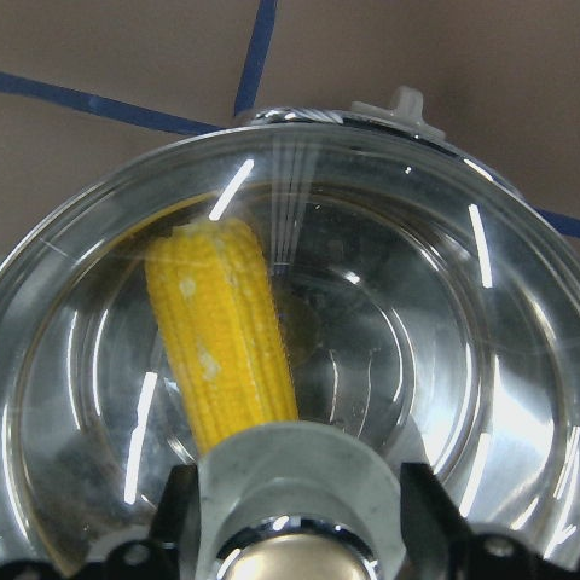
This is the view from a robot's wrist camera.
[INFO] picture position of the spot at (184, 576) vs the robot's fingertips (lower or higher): lower
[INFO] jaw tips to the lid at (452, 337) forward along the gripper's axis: 0.108 m
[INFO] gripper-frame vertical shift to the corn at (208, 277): 0.055 m up
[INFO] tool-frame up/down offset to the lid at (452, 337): 0.023 m up
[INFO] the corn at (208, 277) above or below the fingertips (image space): above
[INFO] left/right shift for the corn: 0.032 m left
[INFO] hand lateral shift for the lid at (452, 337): 0.080 m right
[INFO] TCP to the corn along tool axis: 0.073 m
